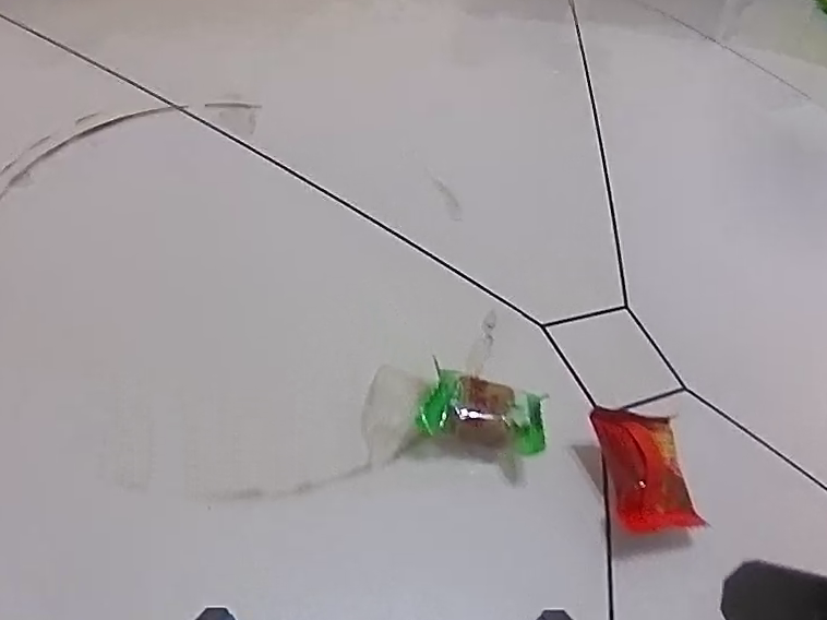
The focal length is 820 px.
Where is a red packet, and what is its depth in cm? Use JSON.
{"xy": [643, 473], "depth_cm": 25.7}
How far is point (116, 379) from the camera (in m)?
0.264
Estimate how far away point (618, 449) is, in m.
0.263
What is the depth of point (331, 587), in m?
0.237
